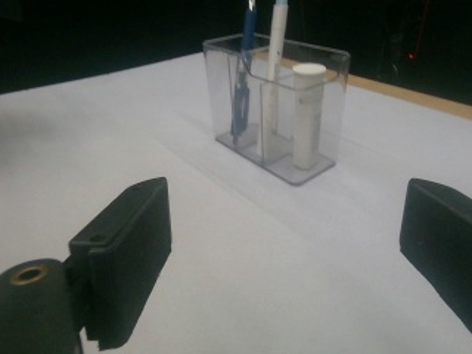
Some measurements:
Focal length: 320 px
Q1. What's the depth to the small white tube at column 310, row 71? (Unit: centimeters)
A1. about 25 centimeters

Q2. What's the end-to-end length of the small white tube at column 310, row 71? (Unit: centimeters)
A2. about 9 centimeters

